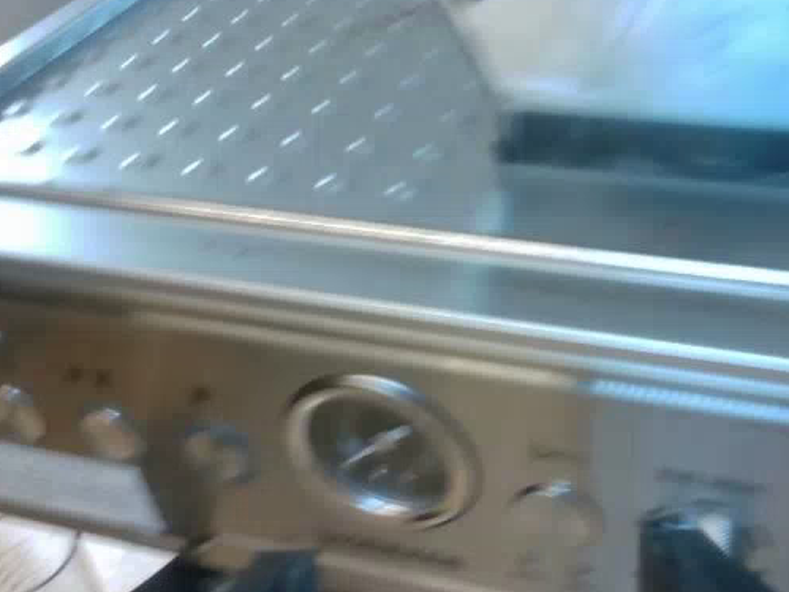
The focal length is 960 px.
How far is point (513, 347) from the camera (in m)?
0.189
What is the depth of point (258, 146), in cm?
24.7
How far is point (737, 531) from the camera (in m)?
0.200
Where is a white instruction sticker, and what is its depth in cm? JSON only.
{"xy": [65, 486], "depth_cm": 26.9}
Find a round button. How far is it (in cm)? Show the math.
Position in the image: (111, 432)
Opposite edges: (95, 409), (128, 459)
Size in the image = √((128 - 95)² + (459 - 409)²) = 60 px
Real size ≈ 1.6 cm
Distance from the camera = focal length × real size / size in the image = 960 × 1.6 / 60 = 25.6 cm
